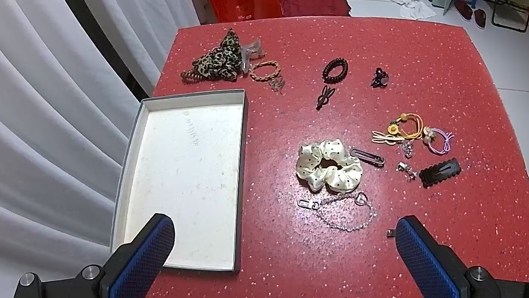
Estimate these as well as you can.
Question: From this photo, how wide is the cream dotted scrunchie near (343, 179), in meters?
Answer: Best guess: 0.067 meters.

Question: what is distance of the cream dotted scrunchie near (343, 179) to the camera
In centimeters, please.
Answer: Close to 37.0 centimeters.

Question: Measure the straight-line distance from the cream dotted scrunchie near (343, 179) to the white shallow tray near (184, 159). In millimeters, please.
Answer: Approximately 259 millimeters.

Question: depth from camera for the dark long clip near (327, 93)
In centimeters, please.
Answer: Maybe 46.6 centimeters.

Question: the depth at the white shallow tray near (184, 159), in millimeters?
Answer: Depth: 426 millimeters.

